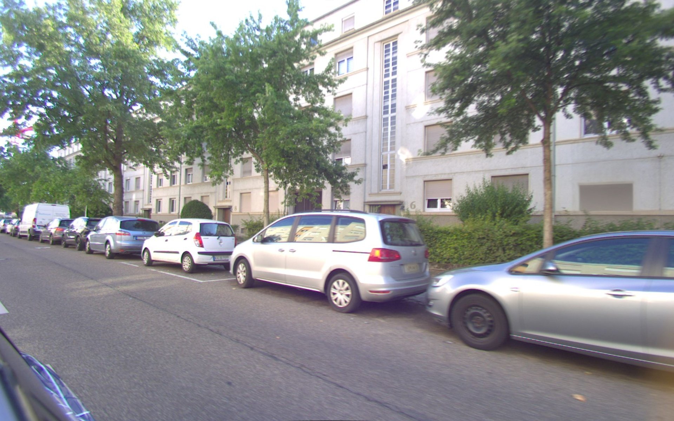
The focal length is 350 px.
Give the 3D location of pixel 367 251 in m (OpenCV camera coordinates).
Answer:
(0.57, 0.65, 5.54)

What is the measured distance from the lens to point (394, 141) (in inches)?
836

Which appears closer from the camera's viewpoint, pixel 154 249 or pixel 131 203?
pixel 154 249

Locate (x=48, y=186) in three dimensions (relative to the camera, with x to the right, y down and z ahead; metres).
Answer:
(-32.63, -2.58, 40.30)

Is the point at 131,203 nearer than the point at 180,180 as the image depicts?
No

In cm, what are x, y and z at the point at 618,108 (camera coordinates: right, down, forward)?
(669, -228, 818)

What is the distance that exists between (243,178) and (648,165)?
86.9 ft

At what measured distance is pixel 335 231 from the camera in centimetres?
611

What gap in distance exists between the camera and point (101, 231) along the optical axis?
1379 cm

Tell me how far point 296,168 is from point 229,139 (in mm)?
4580

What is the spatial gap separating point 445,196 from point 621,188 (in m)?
7.17

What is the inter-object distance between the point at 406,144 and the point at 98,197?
100ft

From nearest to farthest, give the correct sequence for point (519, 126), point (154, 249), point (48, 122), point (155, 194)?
point (519, 126)
point (154, 249)
point (48, 122)
point (155, 194)

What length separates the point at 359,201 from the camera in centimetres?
2210

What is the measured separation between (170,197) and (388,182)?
27346mm

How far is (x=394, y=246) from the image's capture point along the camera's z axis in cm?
551

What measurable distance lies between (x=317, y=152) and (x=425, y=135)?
8.05 m

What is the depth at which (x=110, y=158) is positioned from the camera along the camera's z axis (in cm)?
2626

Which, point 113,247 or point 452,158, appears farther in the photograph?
point 452,158

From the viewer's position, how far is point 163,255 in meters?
10.5

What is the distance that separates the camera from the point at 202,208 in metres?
25.1

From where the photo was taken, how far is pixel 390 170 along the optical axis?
21.4 m

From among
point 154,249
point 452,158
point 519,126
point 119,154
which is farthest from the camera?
point 119,154
